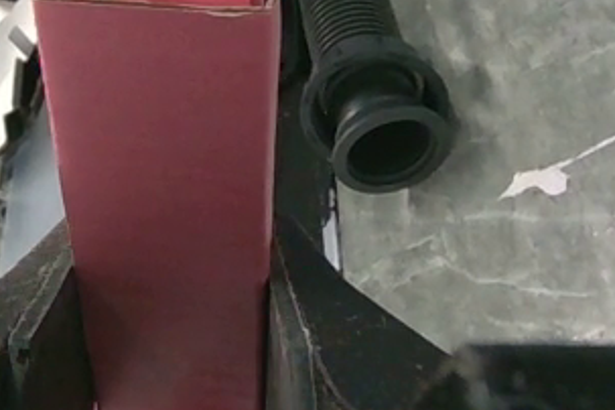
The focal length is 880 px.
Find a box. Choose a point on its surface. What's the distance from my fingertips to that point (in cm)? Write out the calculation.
Where the fingertips would meet: pixel (186, 226), depth ≈ 14.9 cm
Box: pixel (167, 100), depth ≈ 9.5 cm
Forward = object depth - fingertip depth = 9.5 - 14.9 = -5.4 cm
Right of the fingertips ≈ 0.0 cm
Down from the fingertips ≈ -2.0 cm
Total distance = sqrt(forward^2 + right^2 + down^2) = sqrt((-5.4)^2 + 0.0^2 + (-2.0)^2) = 5.8 cm
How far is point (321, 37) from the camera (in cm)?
45.1
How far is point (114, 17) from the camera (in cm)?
8.9
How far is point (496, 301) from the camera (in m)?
0.364
